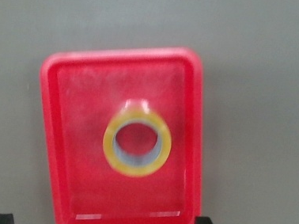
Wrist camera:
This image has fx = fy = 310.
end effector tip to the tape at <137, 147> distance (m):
0.389
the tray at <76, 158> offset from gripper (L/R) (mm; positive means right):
-76
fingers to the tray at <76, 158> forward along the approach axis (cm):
39.0
